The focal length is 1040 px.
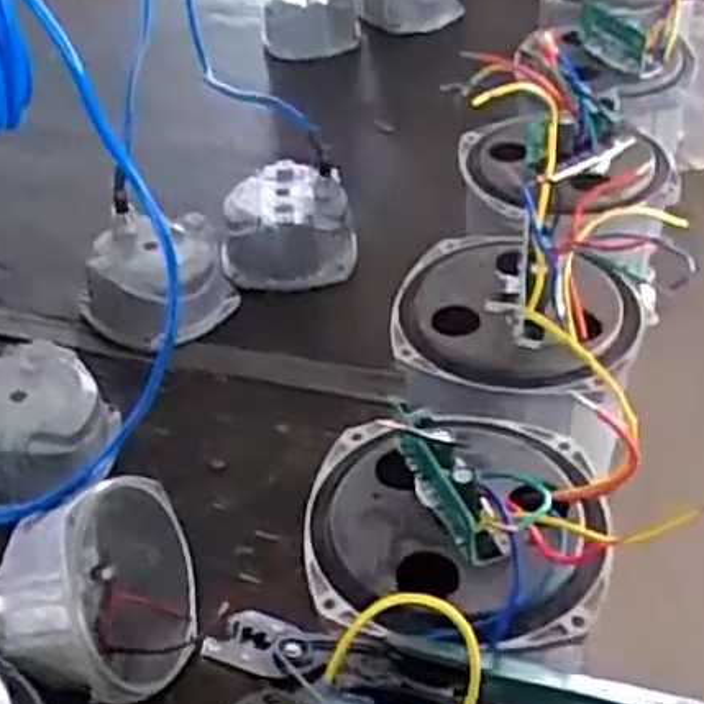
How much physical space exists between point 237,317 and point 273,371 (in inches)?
4.34

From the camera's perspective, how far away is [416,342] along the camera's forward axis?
56.4 cm

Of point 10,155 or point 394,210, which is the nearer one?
point 394,210

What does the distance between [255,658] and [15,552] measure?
0.29 meters

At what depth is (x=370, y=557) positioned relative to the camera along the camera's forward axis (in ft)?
1.46

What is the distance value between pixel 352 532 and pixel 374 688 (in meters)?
0.08

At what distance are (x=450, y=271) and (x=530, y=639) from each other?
25.6cm

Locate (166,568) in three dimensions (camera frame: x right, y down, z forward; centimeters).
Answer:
(-13.1, 15.3, 72.2)

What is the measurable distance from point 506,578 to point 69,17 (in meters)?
2.32

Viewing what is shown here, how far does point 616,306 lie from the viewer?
58.2cm

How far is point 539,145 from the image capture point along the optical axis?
684 millimetres

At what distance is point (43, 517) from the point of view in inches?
25.00

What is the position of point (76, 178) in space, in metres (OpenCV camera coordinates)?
(-0.361, -0.228, 1.347)

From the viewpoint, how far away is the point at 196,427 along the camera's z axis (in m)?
0.85

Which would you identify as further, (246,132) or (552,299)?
(246,132)

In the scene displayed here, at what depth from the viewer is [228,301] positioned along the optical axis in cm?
96.4

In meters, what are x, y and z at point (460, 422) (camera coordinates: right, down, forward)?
(0.054, 0.035, 0.520)

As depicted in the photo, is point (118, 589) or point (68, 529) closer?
point (68, 529)

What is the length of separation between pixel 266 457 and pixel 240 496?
4.3 cm

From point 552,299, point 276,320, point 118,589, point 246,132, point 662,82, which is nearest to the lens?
point 552,299

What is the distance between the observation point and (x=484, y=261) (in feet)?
2.03

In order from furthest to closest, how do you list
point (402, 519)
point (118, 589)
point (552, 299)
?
1. point (118, 589)
2. point (552, 299)
3. point (402, 519)

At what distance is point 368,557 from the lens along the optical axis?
0.45 m
